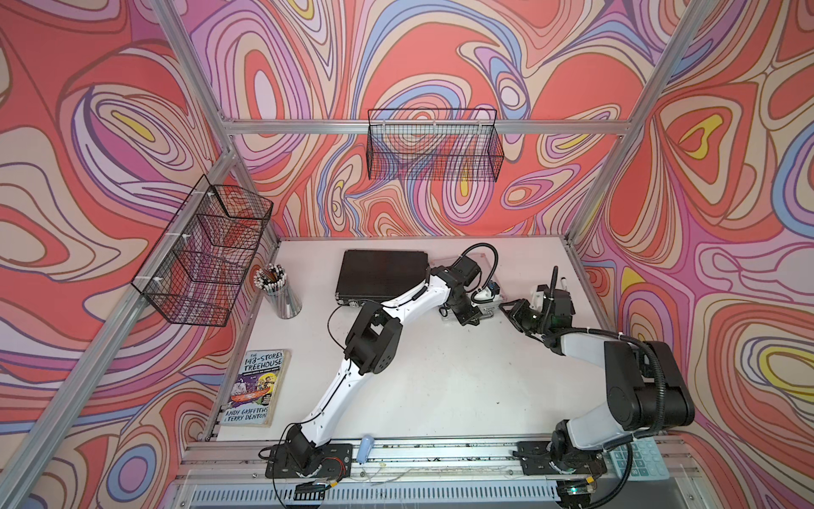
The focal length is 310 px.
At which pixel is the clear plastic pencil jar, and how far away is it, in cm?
(271, 277), 91.1 cm
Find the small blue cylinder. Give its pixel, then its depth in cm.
(366, 443), 74.1 cm
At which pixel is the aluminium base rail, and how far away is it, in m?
(536, 467), 0.735 m
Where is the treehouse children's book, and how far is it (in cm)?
(260, 383), 83.9 cm
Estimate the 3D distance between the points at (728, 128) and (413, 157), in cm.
74.8
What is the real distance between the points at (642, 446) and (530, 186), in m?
0.812
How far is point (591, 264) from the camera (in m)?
1.148
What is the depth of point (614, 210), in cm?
103.6
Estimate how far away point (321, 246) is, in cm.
125.4
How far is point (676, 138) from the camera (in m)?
0.772
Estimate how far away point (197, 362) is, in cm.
81.8
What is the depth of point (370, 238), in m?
1.258
